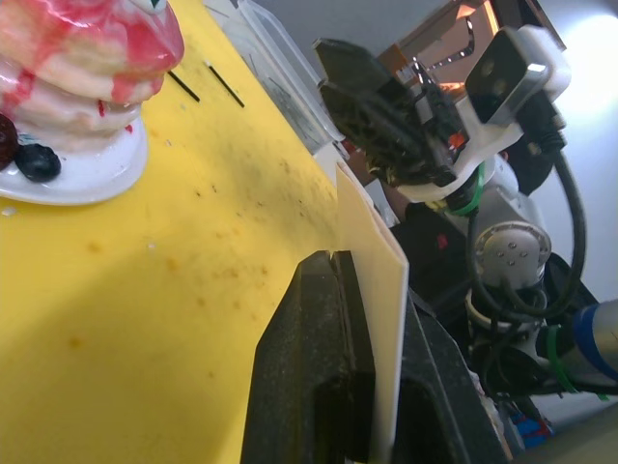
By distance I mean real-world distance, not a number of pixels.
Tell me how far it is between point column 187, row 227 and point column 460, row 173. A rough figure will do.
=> approx. 0.16 meters
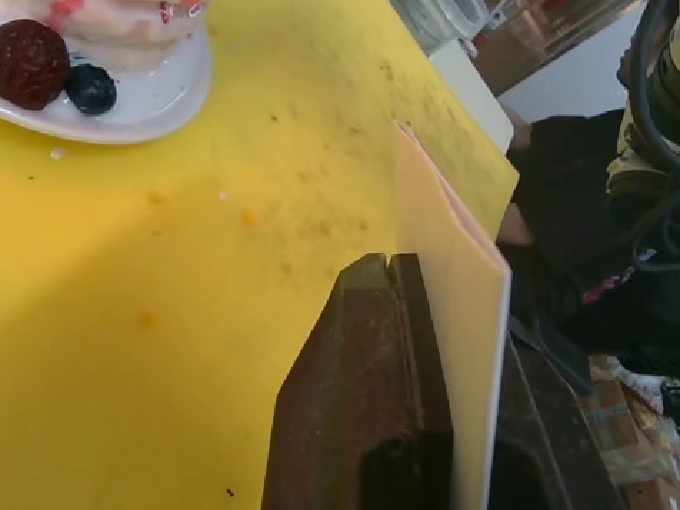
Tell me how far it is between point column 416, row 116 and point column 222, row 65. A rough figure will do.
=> approx. 0.18 meters
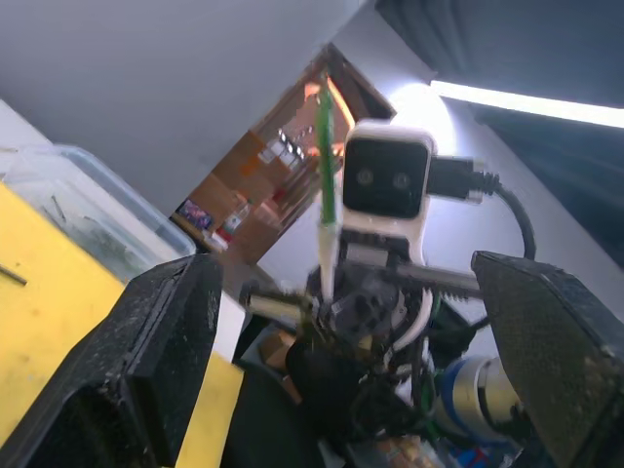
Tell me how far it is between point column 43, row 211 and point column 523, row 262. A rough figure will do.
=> approx. 0.45 meters
